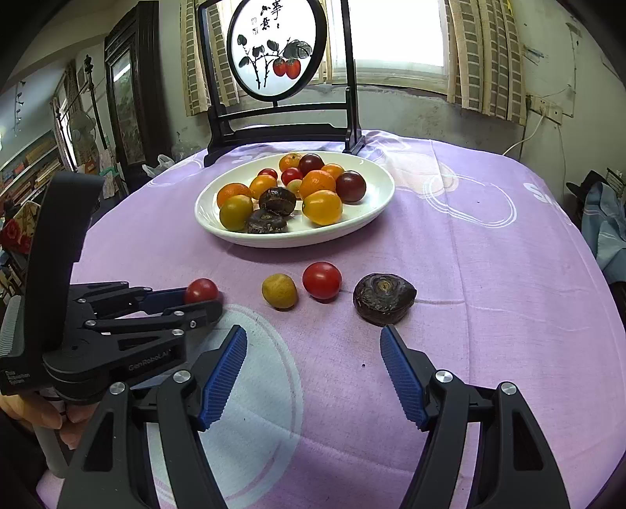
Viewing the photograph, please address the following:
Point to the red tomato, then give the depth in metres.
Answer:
(321, 280), 0.184 metres

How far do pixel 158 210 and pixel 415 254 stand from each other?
40.2cm

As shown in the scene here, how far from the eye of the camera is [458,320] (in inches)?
6.44

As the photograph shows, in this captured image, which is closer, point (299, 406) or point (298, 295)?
point (299, 406)

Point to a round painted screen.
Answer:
(276,50)

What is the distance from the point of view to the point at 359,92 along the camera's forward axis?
32.85 inches

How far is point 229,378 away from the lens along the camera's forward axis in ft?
0.29

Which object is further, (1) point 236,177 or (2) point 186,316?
(1) point 236,177

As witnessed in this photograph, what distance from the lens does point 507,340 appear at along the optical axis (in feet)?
0.46

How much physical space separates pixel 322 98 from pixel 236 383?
1142 mm

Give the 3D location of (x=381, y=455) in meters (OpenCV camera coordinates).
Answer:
(0.039, 0.109, 0.104)

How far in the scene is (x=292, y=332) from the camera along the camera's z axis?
0.17m

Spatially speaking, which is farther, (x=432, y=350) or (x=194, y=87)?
(x=194, y=87)

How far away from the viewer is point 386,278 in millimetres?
180

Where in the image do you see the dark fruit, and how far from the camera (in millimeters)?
(385,292), 170 millimeters

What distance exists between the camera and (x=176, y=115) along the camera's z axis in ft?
3.84

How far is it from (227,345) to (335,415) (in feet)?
0.27

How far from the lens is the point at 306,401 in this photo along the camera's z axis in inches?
5.37

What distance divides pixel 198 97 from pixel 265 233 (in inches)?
43.12

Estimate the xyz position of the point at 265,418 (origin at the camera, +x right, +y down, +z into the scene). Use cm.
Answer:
(-3.1, 9.6, 12.9)

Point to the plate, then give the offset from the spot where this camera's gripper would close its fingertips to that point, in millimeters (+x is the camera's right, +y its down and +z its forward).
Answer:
[375, 211], offset (57, -89, 91)
